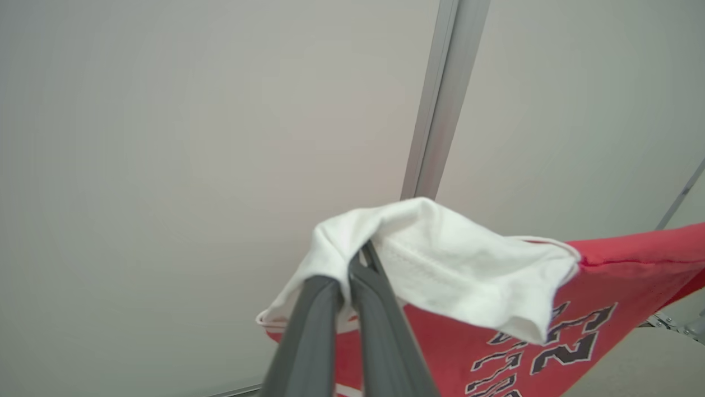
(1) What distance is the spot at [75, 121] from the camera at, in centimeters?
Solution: 26.9 cm
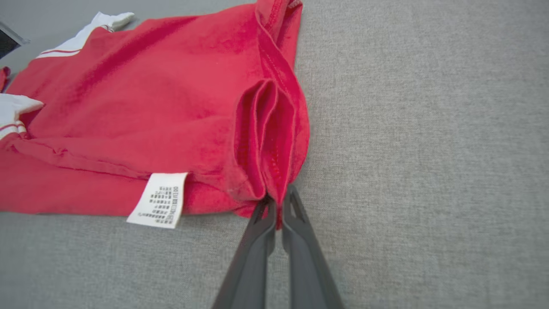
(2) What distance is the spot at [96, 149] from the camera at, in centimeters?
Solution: 15.4 cm
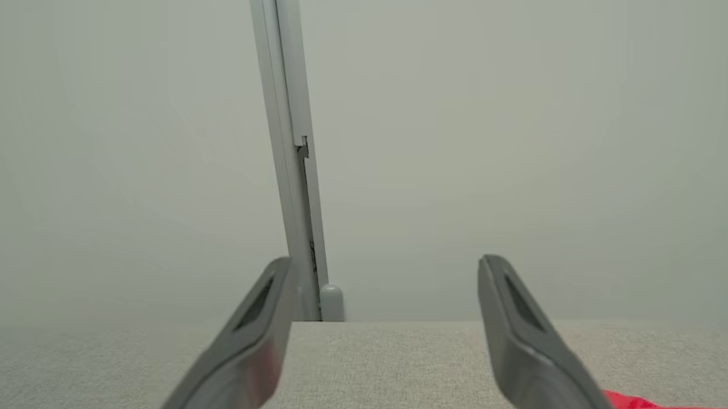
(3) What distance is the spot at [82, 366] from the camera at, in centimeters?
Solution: 39.8 cm
